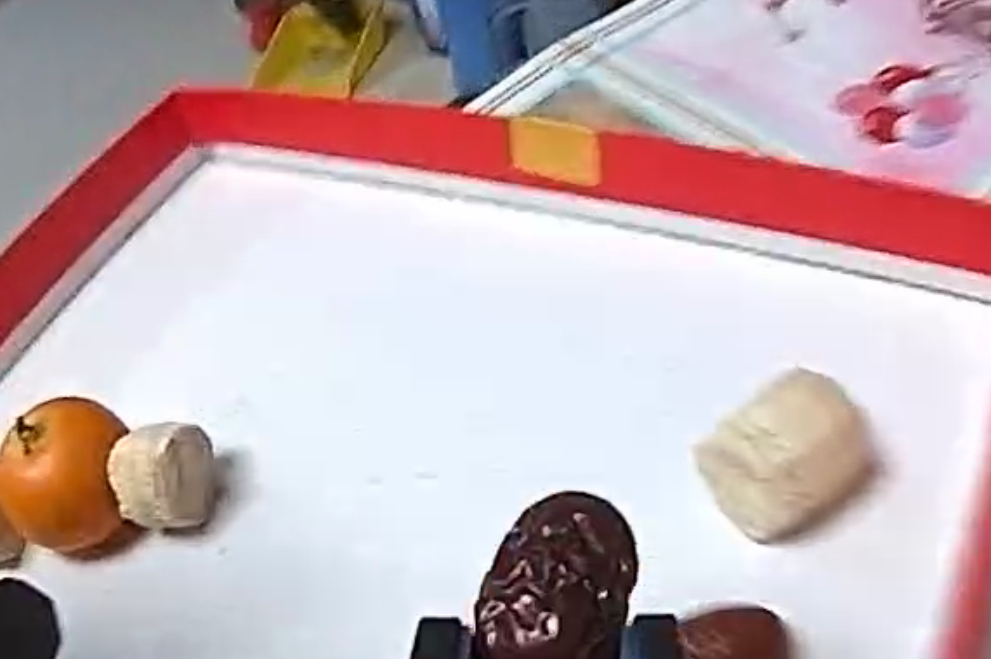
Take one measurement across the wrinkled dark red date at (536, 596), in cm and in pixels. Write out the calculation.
Real span ≈ 1.7 cm
Edges: (480, 583), (628, 617)
Apparent span = sqrt((628 - 480)^2 + (617 - 583)^2) = 152 px
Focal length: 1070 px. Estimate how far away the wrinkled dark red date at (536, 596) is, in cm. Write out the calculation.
Depth = focal length * real span / apparent span = 1070 * 1.7 / 152 = 12.0 cm
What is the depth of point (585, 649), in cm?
11.7
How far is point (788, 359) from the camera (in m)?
0.23
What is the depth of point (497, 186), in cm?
28.2
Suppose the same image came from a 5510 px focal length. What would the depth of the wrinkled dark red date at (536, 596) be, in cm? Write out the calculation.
Depth = focal length * real span / apparent span = 5510 * 1.7 / 152 = 61.6 cm
